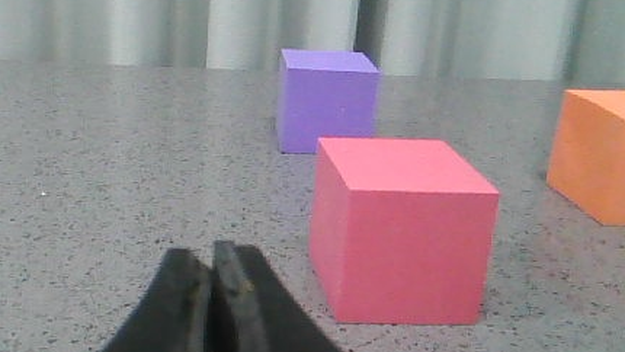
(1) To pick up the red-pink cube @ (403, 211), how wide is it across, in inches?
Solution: Around 3.2 in across.
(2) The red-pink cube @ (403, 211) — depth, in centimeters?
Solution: I'd estimate 28.3 cm.
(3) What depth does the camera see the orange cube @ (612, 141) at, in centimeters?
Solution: I'd say 39.4 cm.
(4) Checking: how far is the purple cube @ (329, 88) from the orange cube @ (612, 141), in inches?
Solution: It's about 6.5 in.
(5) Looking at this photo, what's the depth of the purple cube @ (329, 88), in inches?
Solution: Depth: 18.6 in.
